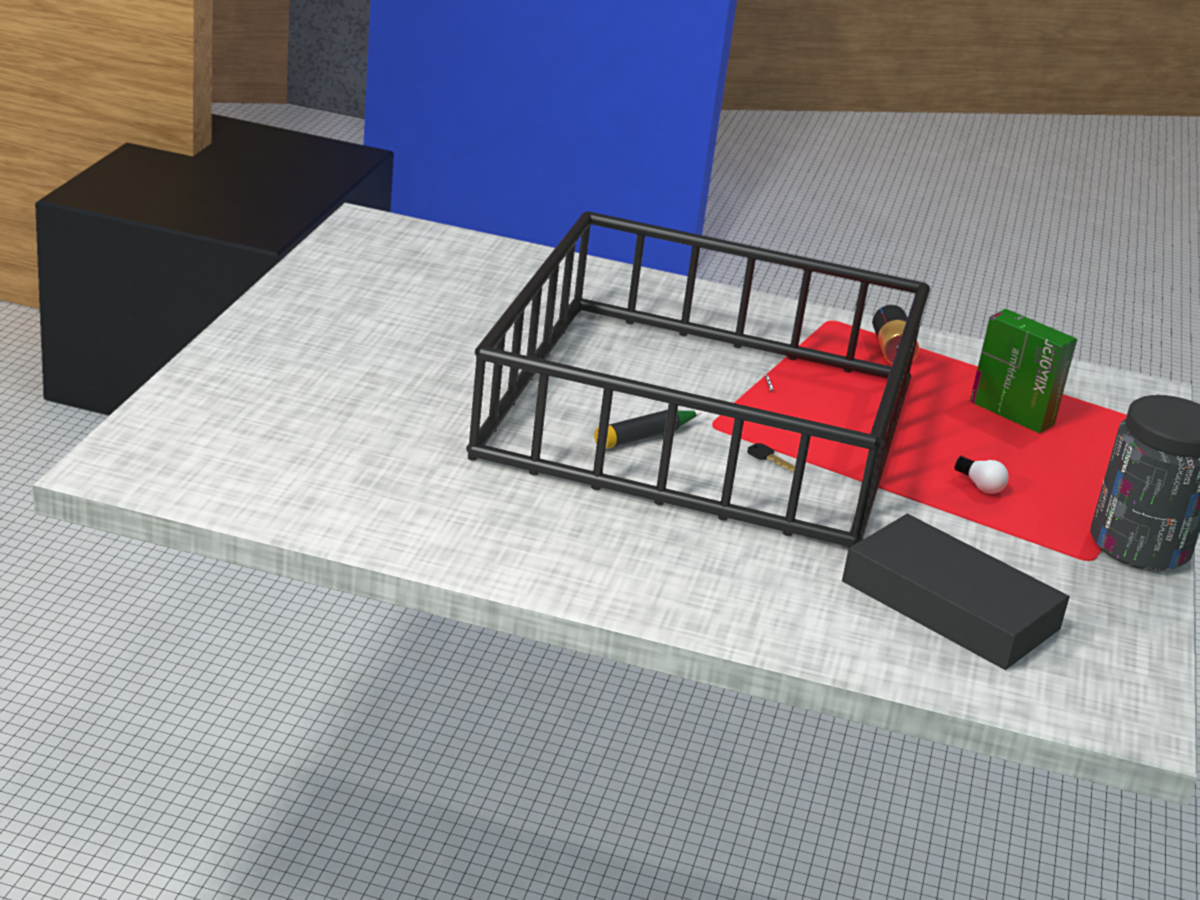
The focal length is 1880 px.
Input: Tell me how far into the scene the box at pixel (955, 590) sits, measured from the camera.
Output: 1.34 m.
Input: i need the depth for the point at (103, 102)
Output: 2.82 m.
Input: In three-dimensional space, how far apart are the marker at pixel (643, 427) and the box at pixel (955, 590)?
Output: 0.31 m.
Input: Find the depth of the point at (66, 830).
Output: 2.01 m.
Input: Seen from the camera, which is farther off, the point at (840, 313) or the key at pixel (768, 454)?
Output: The point at (840, 313).
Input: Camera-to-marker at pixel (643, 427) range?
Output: 1.53 m.
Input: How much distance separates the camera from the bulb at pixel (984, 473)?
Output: 1.51 m.
